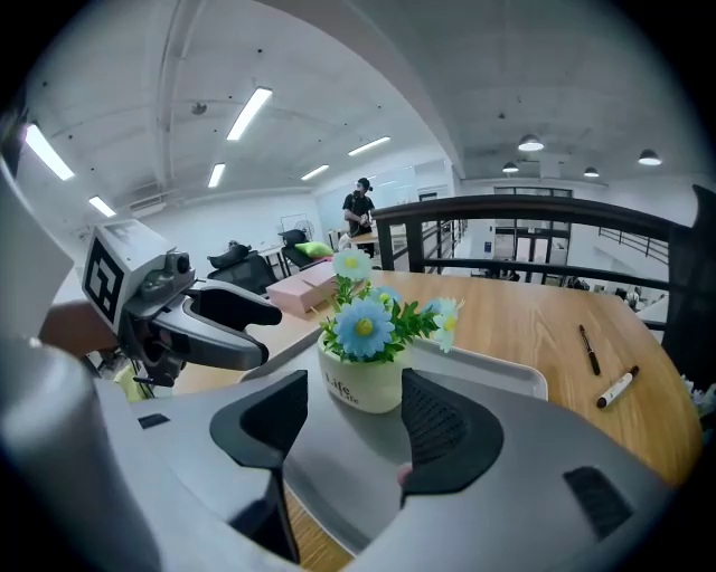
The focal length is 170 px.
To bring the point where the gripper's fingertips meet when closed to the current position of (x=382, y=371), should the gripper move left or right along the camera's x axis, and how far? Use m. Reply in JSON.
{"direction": "right", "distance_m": 0.035}

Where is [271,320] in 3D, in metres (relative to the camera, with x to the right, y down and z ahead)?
(-0.105, 0.041, 0.201)

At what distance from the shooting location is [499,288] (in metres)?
0.40

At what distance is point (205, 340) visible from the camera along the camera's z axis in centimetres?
8.9

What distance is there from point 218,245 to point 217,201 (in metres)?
1.39

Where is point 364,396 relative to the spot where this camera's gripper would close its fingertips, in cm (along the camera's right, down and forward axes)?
(1.8, 6.8, 6.4)

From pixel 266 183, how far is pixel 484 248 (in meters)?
8.78

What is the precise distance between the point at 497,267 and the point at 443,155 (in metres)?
4.95

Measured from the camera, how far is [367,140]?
419.8 centimetres

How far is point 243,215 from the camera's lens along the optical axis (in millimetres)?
4785

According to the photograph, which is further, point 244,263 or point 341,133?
point 341,133

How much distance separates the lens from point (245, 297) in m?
0.18

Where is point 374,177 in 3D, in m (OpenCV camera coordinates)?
(0.642, -3.522, 4.793)

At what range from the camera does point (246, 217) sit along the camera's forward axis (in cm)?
487.6

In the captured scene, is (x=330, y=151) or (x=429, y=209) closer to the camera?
(x=429, y=209)

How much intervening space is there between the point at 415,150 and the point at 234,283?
17.619 feet

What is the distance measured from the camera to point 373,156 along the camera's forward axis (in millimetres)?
4512

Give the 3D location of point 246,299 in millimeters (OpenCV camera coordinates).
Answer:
(-130, 15, 186)

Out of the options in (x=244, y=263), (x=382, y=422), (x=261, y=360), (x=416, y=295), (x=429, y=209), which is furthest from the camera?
(x=244, y=263)

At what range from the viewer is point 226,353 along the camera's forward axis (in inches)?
3.76

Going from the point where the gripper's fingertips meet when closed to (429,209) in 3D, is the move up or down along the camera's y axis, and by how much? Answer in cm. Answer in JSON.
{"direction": "up", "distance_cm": 34.1}

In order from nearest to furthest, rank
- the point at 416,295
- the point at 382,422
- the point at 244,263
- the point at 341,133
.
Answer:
1. the point at 382,422
2. the point at 416,295
3. the point at 244,263
4. the point at 341,133

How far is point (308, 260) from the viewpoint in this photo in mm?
1486

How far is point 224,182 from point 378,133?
192.21 inches

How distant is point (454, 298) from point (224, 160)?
19.430ft

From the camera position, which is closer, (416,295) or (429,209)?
(416,295)

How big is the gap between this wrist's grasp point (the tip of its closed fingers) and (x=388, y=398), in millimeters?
108
